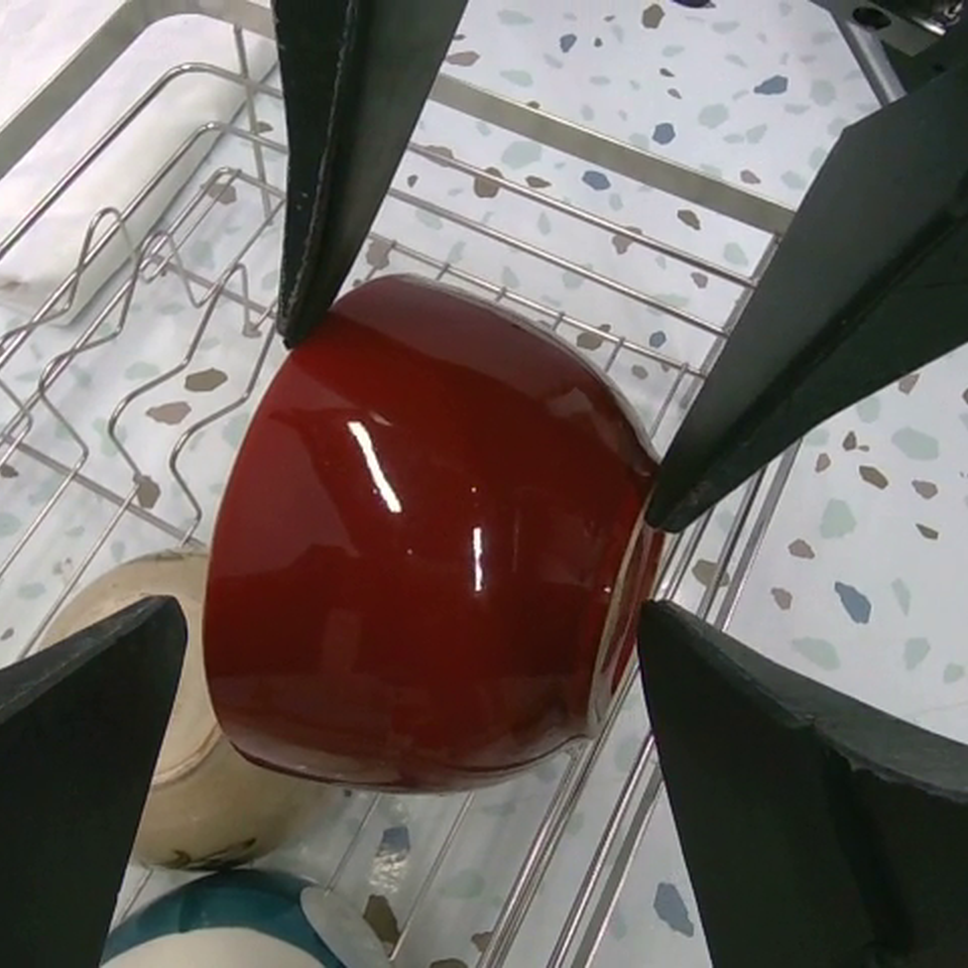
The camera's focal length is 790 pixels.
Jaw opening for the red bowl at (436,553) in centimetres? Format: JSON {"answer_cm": 7.6}
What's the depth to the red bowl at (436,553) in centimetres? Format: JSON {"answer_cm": 12.5}
